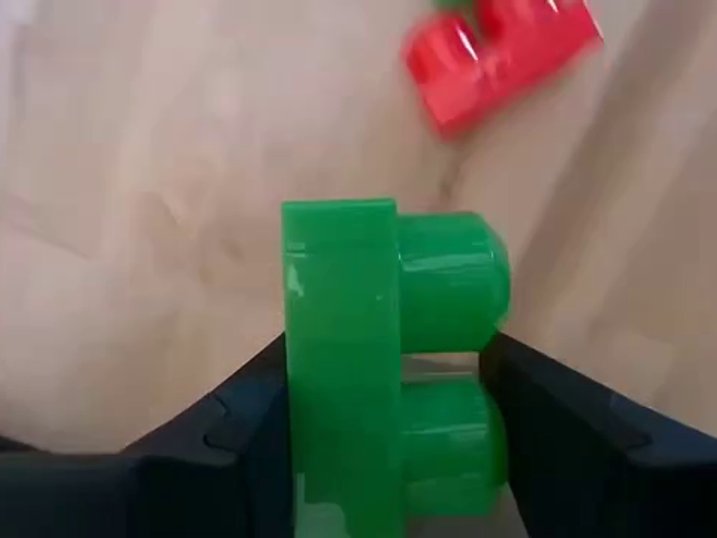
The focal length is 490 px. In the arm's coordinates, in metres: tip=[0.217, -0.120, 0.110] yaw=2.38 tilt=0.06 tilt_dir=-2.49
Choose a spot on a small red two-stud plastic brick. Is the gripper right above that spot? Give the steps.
Small red two-stud plastic brick: pixel (471, 72)
Spot straight below the gripper: (389, 358)
Gap right in the picture ≈ 0.040 m
Gap up in the picture ≈ 0.071 m
Picture right, in the arm's axes = (cos(yaw), sin(yaw)) = (cos(2.38), sin(2.38)) = (-0.724, 0.690)
Picture up, in the arm's axes = (-sin(yaw), cos(yaw)) = (-0.690, -0.724)
Move = gap right · picture right + gap up · picture up = 0.040 · (-0.724, 0.690) + 0.071 · (-0.690, -0.724) = (-0.078, -0.024) m
New position = tip + move = (0.217, -0.120) + (-0.078, -0.024) = (0.139, -0.144) m
Distance to move = √((-0.078)² + (-0.024)²) = 0.082 m
Lined up (within 0.02 m)? 0.082 ≥ 0.02, so no
